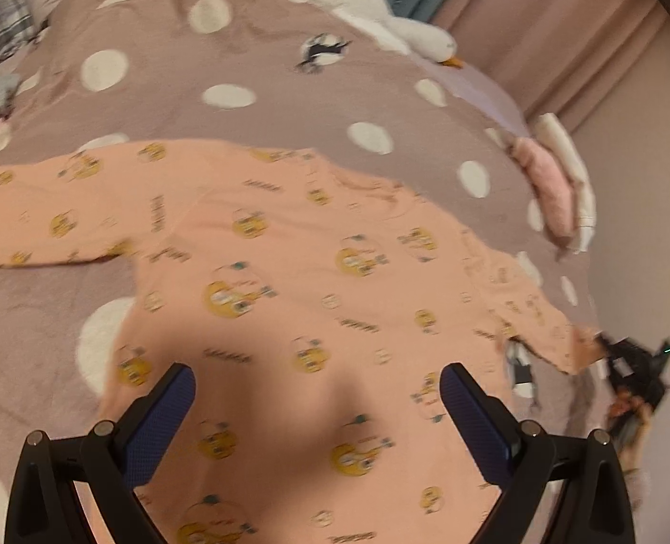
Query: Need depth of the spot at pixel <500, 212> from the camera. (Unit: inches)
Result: I'd say 17.1in.
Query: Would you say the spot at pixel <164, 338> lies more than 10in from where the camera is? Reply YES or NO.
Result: NO
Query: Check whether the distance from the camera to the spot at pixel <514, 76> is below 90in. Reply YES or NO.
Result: YES
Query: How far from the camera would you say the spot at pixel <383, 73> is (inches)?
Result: Around 15.4in.
